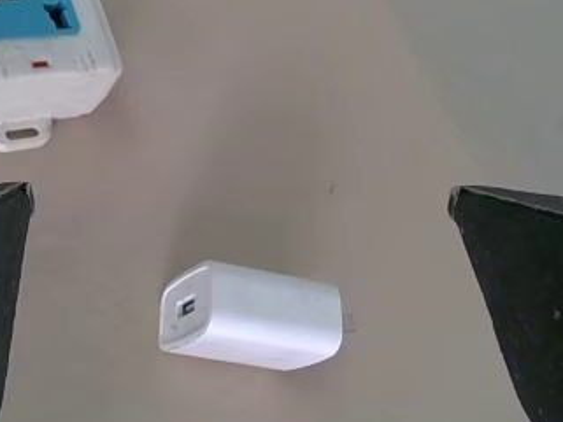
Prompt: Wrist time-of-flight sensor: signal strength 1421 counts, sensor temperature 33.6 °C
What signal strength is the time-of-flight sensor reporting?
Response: The time-of-flight sensor is reporting a signal strength of 1421 counts.

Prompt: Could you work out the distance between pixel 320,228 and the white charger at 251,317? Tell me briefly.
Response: Estimated: 3.3 in.

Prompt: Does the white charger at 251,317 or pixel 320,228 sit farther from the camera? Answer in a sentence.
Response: Pixel 320,228 is the more distant one.

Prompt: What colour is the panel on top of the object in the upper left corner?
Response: The panel is blue.

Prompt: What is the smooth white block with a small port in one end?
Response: A USB charger

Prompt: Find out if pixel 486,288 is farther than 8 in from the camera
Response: Nope

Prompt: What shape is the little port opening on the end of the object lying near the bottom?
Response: Rectangular

